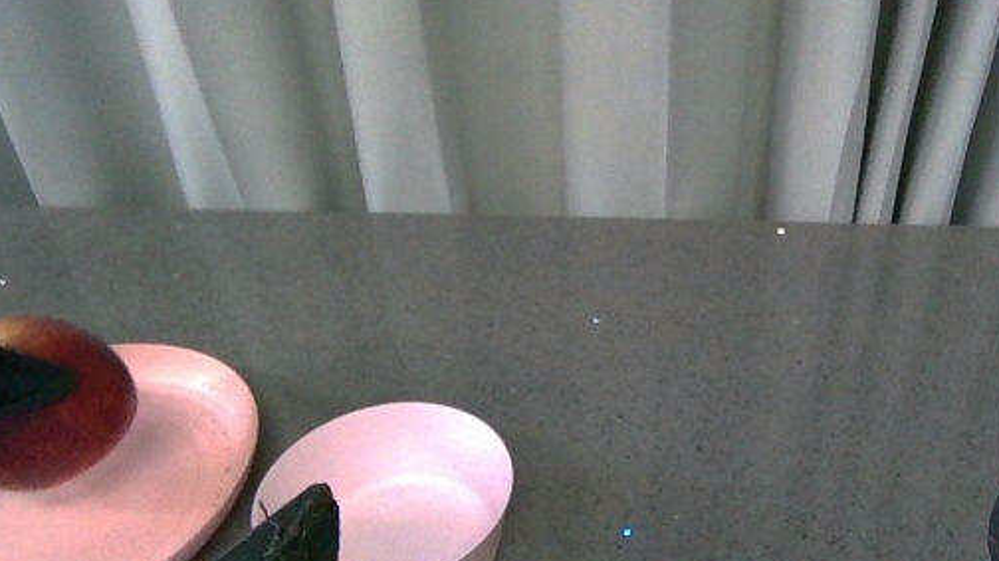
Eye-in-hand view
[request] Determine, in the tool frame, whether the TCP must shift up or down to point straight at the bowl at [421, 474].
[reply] Down.
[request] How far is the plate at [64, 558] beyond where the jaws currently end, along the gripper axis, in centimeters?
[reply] About 20.5 centimeters.
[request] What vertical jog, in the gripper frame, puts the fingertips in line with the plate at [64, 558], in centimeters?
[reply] Down by 22.5 centimeters.
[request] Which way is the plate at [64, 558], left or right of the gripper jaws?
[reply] Left.
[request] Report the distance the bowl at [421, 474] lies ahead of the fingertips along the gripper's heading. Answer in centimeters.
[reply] About 26.0 centimeters.
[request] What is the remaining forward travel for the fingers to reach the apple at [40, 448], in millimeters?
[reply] About 227 millimeters.
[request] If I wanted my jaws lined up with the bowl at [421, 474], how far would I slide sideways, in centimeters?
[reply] Left by 10.7 centimeters.
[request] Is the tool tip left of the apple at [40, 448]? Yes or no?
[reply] No.
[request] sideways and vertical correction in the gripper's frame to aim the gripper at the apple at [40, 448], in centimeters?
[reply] Left by 28.4 centimeters and down by 17.4 centimeters.
